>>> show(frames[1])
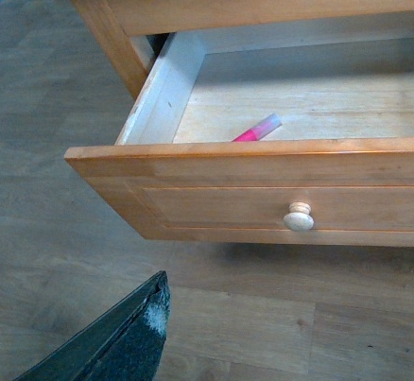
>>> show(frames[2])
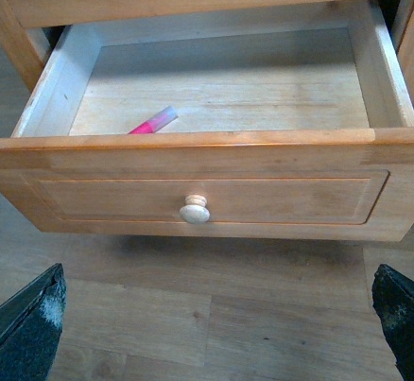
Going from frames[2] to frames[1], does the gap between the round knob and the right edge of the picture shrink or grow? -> Shrink
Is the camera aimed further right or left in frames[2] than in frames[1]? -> Right
